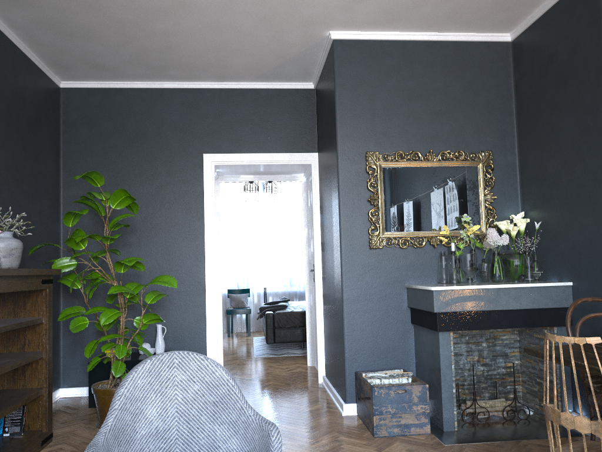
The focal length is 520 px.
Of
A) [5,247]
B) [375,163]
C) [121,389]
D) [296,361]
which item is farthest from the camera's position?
[296,361]

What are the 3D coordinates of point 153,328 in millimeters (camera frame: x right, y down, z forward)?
(-1417, 903, 4995)

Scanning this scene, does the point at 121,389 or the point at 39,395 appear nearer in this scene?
the point at 121,389

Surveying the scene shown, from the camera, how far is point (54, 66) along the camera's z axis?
185 inches

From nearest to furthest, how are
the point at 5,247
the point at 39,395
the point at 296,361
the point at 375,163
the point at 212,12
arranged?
the point at 5,247, the point at 39,395, the point at 212,12, the point at 375,163, the point at 296,361

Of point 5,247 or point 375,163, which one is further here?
point 375,163

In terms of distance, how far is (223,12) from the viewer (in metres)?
3.80

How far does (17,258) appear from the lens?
10.6 ft

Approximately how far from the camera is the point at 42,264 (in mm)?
4521

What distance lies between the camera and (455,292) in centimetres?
352

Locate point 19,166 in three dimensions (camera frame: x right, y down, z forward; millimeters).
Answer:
(-2225, -533, 4123)

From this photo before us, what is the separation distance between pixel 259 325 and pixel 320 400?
521cm

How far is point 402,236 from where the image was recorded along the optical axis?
4.09 meters

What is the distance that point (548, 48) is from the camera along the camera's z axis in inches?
150

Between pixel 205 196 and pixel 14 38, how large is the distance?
2.02 meters

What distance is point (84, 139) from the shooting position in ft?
16.6

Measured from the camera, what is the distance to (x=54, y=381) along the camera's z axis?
15.5 ft

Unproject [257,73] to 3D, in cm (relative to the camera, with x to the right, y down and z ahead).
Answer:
(-42, -154, 499)

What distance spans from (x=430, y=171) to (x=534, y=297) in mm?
1245

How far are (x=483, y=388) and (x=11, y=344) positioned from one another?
346cm

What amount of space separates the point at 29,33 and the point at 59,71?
0.77 m

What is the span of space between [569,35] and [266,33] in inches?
87.2

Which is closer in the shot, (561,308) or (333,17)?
(561,308)
